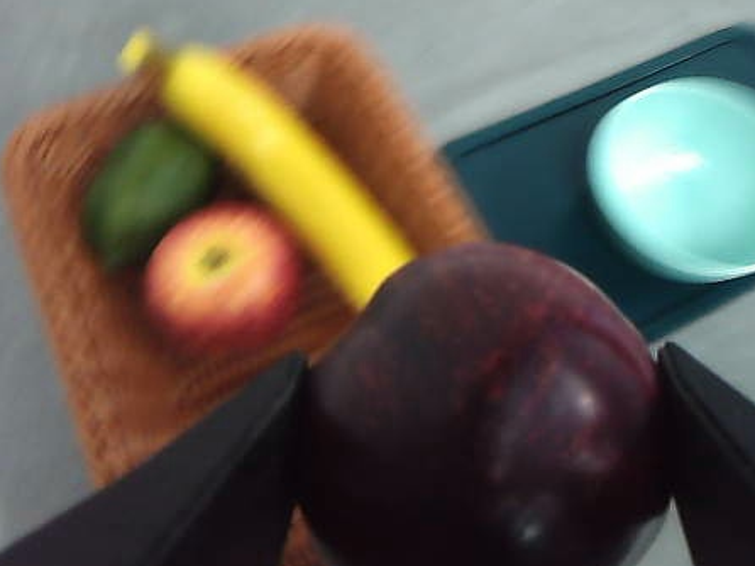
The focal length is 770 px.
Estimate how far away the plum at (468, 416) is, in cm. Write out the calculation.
Actual size ≈ 4.8 cm
Edges: (308, 416), (657, 416)
Size in the image = 657 − 308 = 349 px
Distance = focal length × actual size ÷ size in the image = 770 × 4.8 ÷ 349 = 10.6 cm
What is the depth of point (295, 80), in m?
0.445
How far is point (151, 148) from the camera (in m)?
0.393
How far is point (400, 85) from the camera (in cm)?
50.5
